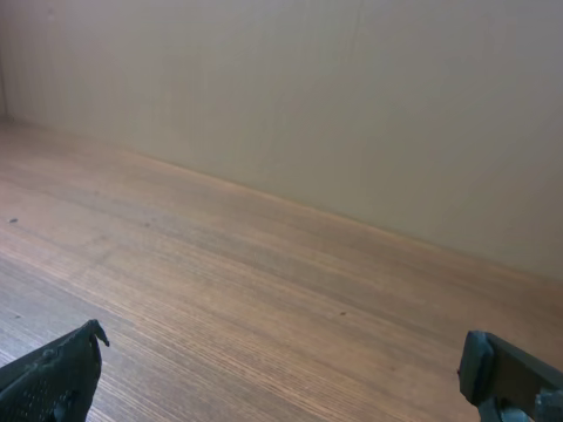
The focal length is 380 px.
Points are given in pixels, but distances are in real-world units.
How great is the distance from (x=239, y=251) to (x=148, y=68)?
1.453 feet

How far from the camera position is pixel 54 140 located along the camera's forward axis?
0.802m

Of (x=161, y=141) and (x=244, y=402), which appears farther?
(x=161, y=141)

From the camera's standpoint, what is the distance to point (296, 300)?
16.78 inches

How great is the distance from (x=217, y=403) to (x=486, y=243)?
18.47 inches

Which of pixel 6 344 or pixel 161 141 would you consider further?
pixel 161 141

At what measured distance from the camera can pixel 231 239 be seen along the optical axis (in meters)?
0.530

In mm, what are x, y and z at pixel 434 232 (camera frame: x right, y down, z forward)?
(245, 35, 603)

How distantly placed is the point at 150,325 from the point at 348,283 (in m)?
0.236

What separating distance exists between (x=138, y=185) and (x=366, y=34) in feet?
1.432

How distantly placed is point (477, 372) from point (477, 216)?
0.540m

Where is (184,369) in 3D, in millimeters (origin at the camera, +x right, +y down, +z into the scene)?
(-81, 134, 321)

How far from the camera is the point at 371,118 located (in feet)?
1.925

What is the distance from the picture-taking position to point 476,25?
492 mm

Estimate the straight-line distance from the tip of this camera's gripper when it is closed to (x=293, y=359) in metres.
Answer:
0.273

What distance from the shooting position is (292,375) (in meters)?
0.330

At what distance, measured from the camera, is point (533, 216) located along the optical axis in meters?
0.537

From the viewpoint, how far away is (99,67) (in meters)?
0.775

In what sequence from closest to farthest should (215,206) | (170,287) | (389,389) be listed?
(389,389)
(170,287)
(215,206)

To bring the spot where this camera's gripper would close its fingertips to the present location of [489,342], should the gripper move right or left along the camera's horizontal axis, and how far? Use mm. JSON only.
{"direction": "right", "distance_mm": 47}

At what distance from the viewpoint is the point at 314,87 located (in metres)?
0.608

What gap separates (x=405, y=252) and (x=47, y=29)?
33.21 inches

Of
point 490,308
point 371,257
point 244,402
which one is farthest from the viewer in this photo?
point 371,257

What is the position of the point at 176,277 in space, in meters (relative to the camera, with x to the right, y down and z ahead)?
(-0.119, 0.075, 0.435)

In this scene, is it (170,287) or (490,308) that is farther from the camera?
(490,308)

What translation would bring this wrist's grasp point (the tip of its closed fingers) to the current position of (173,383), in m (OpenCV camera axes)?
(-0.088, 0.105, 0.212)

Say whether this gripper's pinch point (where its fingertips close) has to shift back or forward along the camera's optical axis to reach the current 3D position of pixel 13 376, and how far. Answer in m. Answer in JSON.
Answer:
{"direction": "back", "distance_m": 0.027}
